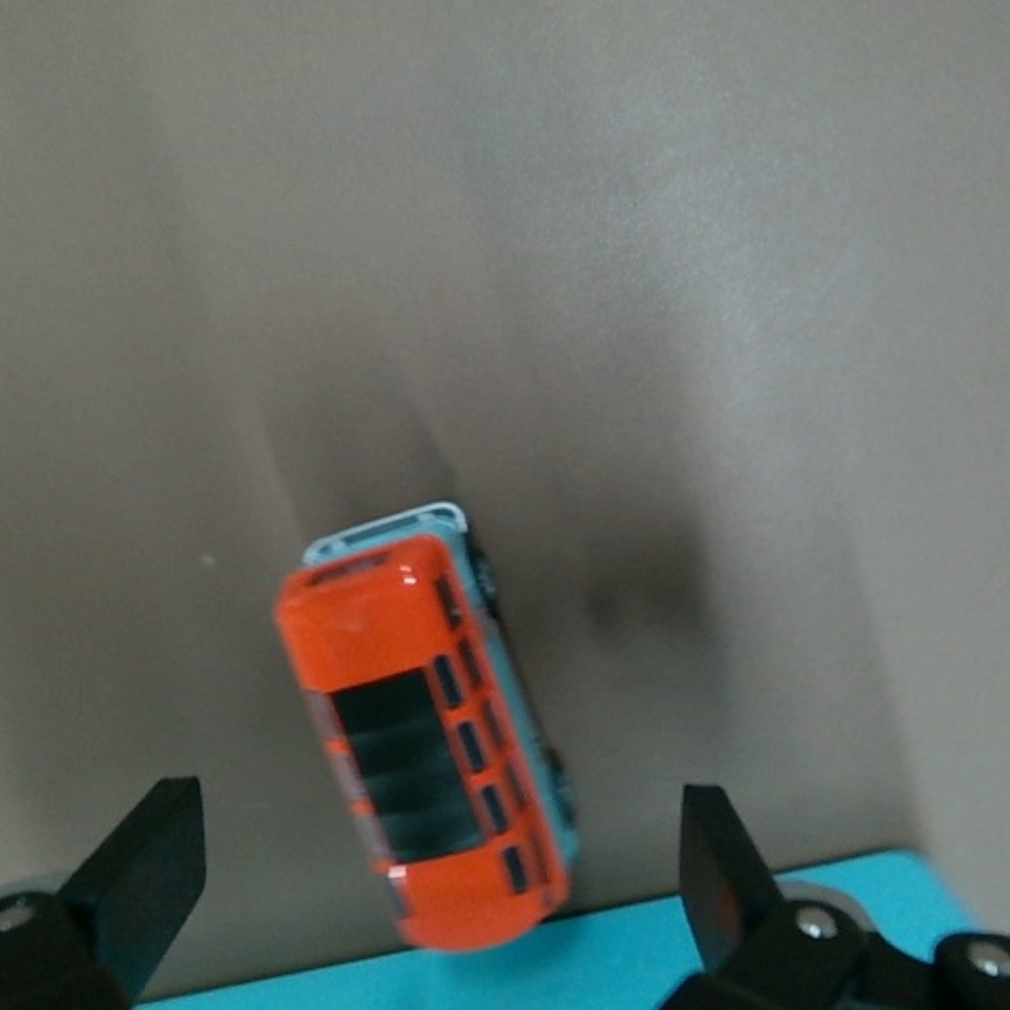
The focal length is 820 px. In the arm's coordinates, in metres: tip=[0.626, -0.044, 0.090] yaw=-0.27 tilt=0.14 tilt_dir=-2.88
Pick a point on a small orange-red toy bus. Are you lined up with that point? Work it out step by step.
Small orange-red toy bus: at (445, 766)
Going straight down, the gripper lands at: (475, 727)
Offset right in the image ≈ -0.008 m
Offset up in the image ≈ -0.010 m
Image right, in the arm's axes = (cos(yaw), sin(yaw)) = (cos(-0.27), sin(-0.27)) = (0.964, -0.267)
Image up, in the arm's axes = (-sin(yaw), cos(yaw)) = (0.267, 0.964)
Move = offset right × image right + offset up × image up = -0.008 × (0.964, -0.267) + (-0.010) × (0.267, 0.964) = (-0.010, -0.008) m
Goal = tip + move = (0.626, -0.044) + (-0.010, -0.008) = (0.616, -0.052) m
Length of the move = √((-0.010)² + (-0.008)²) = 0.013 m
Lined up (within 0.02 m)? 0.013 < 0.02, so yes
